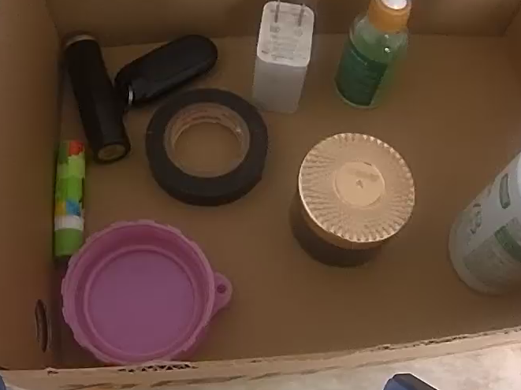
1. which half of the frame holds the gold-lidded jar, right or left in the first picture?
Right
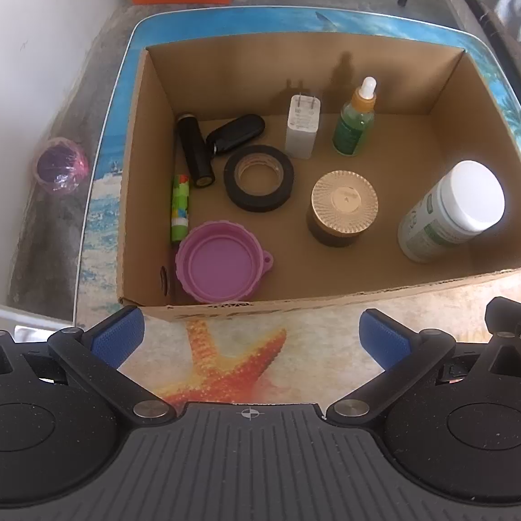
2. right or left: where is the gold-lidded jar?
Right
